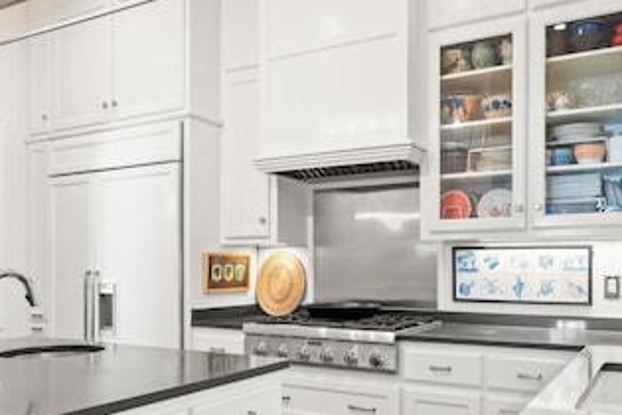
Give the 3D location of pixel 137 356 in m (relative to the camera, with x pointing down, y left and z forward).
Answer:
(0.53, 0.60, 2.09)

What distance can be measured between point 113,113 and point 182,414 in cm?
266

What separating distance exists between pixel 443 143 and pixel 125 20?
2.15m

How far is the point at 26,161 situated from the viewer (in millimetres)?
4259

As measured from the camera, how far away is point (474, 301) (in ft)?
10.2

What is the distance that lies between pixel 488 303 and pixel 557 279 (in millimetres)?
375

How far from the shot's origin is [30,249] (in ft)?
13.8

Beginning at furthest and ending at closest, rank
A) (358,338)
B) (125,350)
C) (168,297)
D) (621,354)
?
1. (168,297)
2. (358,338)
3. (125,350)
4. (621,354)

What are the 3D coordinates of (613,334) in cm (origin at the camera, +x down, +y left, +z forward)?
(58, -139, 258)

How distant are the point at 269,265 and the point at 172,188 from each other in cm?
76

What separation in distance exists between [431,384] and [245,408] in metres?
1.14

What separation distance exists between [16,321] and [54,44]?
1.85 metres

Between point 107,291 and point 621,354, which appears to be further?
point 107,291

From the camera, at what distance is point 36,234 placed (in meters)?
4.17

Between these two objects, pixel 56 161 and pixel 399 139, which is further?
pixel 56 161

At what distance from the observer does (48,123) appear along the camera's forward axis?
416 cm

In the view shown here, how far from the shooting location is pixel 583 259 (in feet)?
9.43

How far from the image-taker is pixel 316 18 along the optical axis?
331 cm

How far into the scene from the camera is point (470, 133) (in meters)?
3.03

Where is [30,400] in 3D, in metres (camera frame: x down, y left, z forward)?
(0.47, 0.67, 1.44)

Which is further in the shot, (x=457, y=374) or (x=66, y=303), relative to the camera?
(x=66, y=303)

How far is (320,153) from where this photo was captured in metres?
3.19

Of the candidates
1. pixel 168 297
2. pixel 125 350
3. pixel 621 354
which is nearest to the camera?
pixel 621 354
